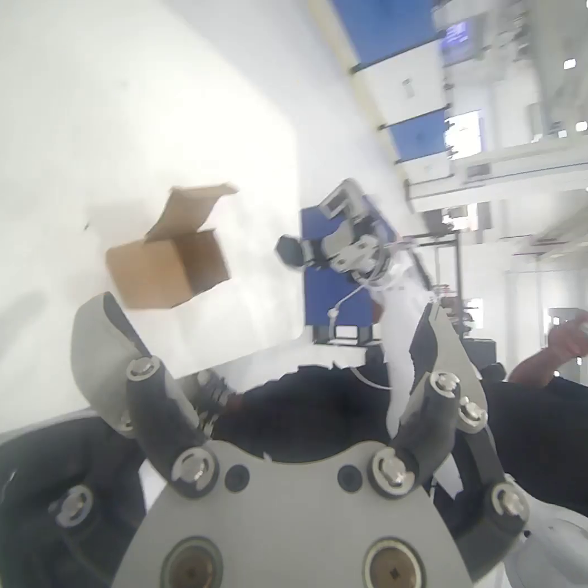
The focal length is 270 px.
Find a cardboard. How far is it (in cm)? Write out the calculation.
Pixel: (177, 262)
Edge pixels: (106, 253), (218, 244)
Size in pixels = sqrt((218 - 106)^2 + (253 - 244)^2) = 112 px
Actual size: about 13.6 cm
Depth = focal length * actual size / size in pixels = 270 * 13.6 / 112 = 32.8 cm
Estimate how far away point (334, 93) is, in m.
2.94
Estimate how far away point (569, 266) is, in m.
5.54
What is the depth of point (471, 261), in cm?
615.8
